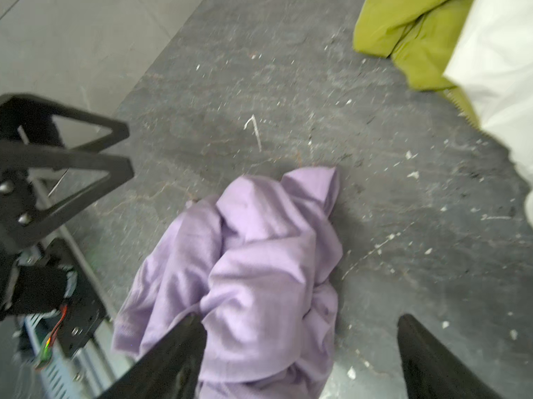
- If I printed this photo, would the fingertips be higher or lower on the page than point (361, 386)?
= higher
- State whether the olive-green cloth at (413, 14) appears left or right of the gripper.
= right
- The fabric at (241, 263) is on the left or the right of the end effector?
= left
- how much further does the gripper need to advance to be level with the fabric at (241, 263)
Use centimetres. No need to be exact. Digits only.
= 9
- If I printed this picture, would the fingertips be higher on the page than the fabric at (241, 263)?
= no
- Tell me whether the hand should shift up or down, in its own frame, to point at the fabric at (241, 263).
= down
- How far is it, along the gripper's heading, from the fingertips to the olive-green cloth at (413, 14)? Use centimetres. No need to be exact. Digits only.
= 27
